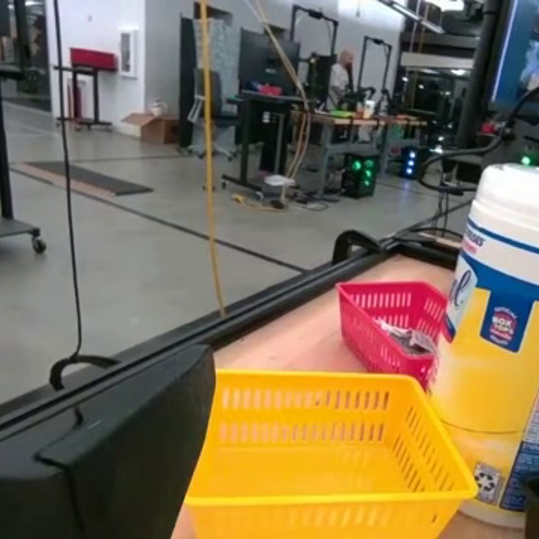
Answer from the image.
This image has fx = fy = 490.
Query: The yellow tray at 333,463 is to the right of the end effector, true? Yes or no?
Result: No
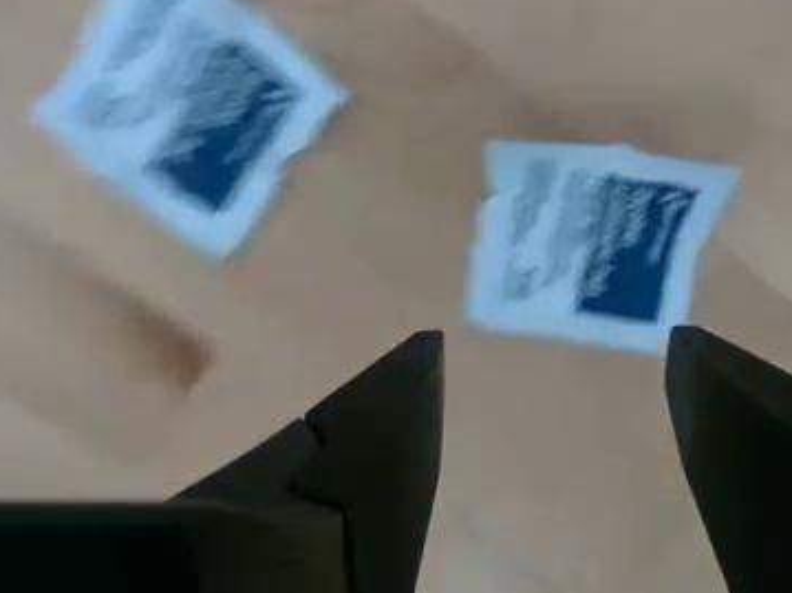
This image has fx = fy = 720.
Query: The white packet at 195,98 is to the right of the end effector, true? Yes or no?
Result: No
